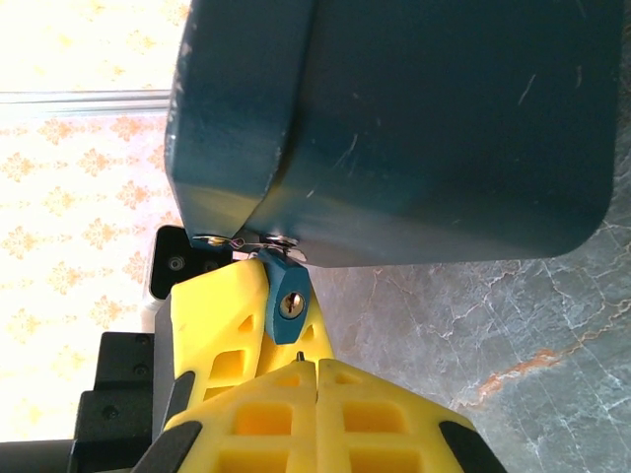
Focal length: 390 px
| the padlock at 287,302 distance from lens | 11.7cm. |
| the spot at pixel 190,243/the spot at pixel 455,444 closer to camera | The spot at pixel 455,444. |
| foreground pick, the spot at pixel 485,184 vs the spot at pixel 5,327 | The spot at pixel 485,184. |
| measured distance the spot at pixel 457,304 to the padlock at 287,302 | 9.5cm. |
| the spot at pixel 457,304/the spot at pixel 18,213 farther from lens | The spot at pixel 18,213. |
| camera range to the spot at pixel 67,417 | 61.8cm. |
